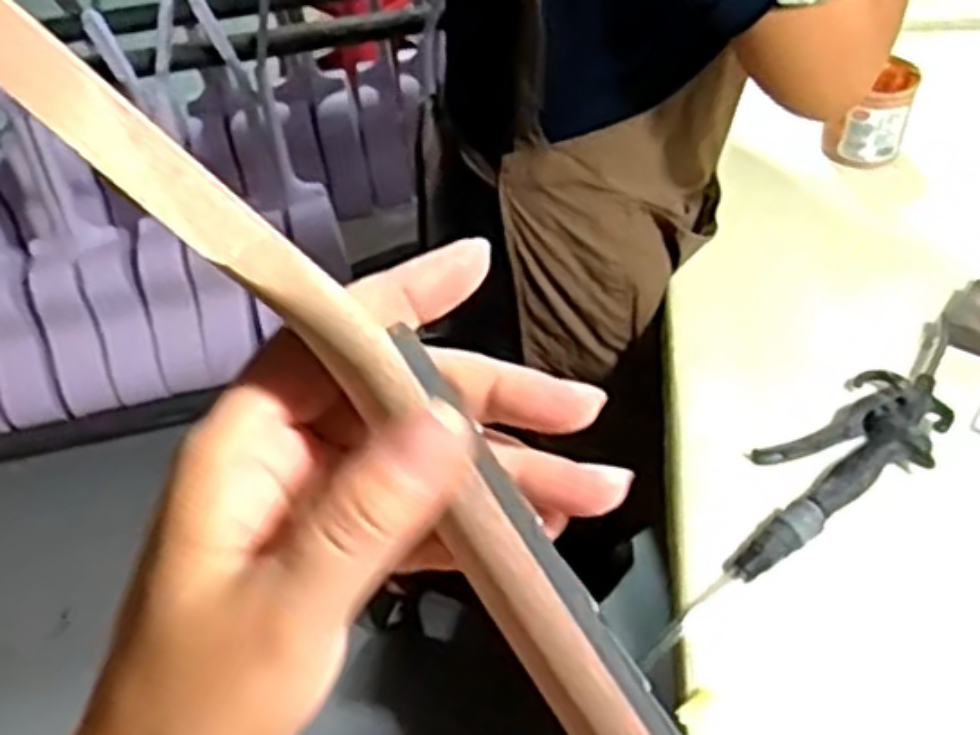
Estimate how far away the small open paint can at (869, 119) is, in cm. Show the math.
Endpoints: (919, 69), (832, 160)
True size: about 12.7 cm
Size in pixels = sqrt((919 - 832)^2 + (160 - 69)^2) = 126 px
Focal length: about 1080 px
Depth = focal length * true size / size in pixels = 1080 * 12.7 / 126 = 108.9 cm
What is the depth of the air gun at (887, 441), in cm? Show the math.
Endpoints: (722, 569), (950, 408)
True size: about 20.8 cm
Size in pixels = sqrt((950 - 722)^2 + (569 - 408)^2) = 279 px
Depth = focal length * true size / size in pixels = 1080 * 20.8 / 279 = 80.5 cm
